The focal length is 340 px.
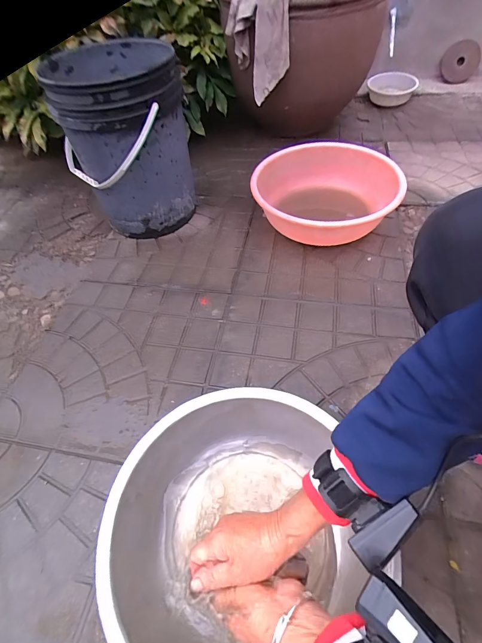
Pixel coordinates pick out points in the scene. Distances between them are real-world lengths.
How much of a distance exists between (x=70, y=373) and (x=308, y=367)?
0.477m

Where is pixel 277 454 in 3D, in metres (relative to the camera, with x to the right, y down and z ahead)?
(0.058, 0.212, 0.536)

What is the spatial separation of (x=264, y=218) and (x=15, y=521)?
82.7 cm

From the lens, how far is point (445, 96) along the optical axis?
1298mm

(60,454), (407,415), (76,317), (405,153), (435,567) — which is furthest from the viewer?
(405,153)

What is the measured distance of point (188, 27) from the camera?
3.409ft

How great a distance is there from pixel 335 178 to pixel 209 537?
2.957ft

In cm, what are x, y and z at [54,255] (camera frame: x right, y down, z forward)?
(-51.2, -18.0, 92.5)

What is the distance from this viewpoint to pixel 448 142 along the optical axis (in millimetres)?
1106

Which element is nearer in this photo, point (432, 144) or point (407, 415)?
point (407, 415)

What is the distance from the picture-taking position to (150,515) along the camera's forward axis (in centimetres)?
48.8

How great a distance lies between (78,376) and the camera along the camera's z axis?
2.212ft

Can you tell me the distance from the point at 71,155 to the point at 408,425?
3.021 ft

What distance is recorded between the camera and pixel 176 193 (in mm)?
877

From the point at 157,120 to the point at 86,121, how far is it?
14.3 cm

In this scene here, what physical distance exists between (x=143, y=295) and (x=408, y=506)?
26.51 inches

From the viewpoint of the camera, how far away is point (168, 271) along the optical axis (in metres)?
0.841

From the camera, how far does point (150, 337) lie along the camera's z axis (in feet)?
2.383

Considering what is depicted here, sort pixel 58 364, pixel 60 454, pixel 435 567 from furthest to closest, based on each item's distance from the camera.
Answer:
pixel 58 364
pixel 60 454
pixel 435 567

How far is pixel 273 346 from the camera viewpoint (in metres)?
0.685

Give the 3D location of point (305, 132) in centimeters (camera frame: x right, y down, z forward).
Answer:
(24.5, -71.2, 127.0)

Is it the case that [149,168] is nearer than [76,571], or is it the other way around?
[76,571]
